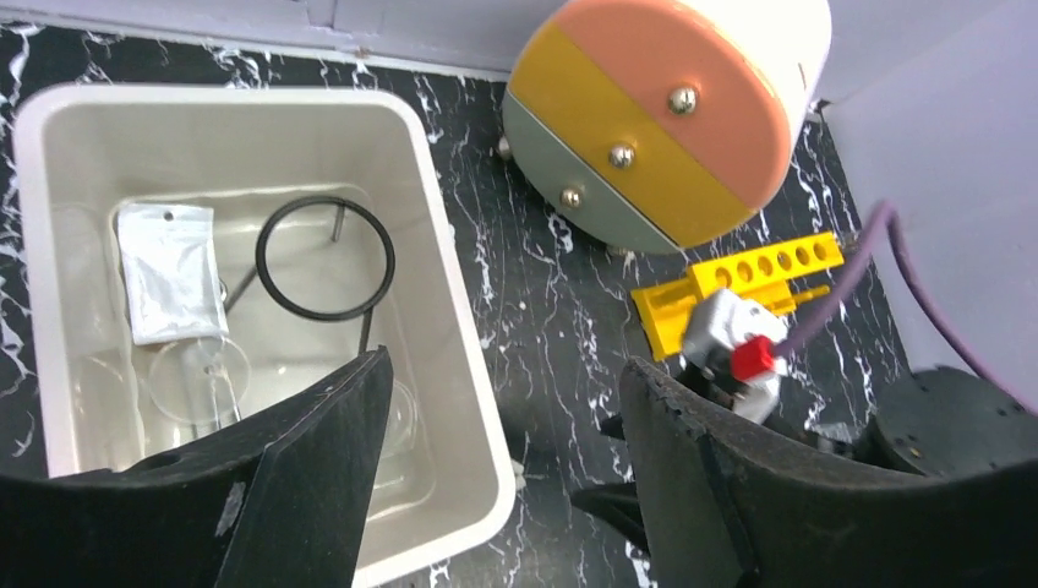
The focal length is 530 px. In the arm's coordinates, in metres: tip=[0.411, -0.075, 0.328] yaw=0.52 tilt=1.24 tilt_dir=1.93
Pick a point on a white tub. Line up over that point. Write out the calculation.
White tub: at (228, 150)
Spot straight below the gripper: (341, 437)
Offset right in the image ≈ -0.104 m
Offset up in the image ≈ 0.172 m
Image right, in the arm's axes = (cos(yaw), sin(yaw)) = (cos(0.52), sin(0.52)) = (0.868, 0.497)
Image up, in the arm's axes = (-sin(yaw), cos(yaw)) = (-0.497, 0.868)
Move = offset right × image right + offset up × image up = -0.104 × (0.868, 0.497) + 0.172 × (-0.497, 0.868) = (-0.176, 0.098) m
New position = tip + move = (0.411, -0.075) + (-0.176, 0.098) = (0.235, 0.023) m
Length of the move = √((-0.176)² + 0.098²) = 0.201 m
Lined up before the move (within 0.02 m)? 0.201 ≥ 0.02, so no
